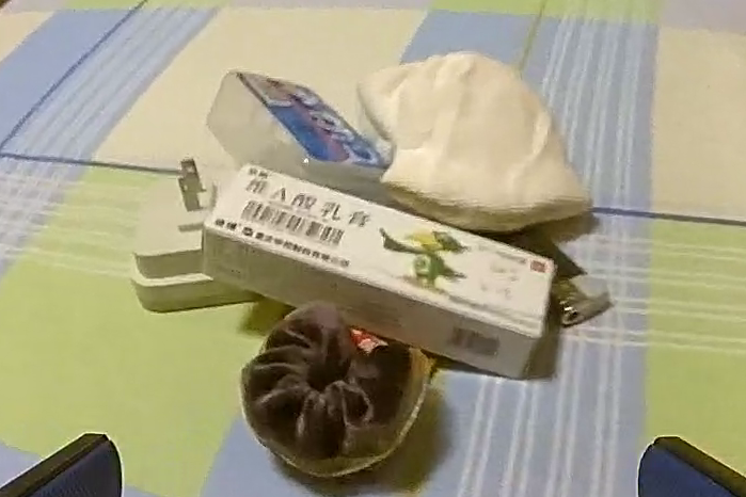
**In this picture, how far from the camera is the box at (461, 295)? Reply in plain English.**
The camera is 0.28 m from the box at (461, 295).

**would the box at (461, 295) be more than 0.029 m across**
Yep

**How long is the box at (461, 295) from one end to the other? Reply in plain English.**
Probably 0.13 m.

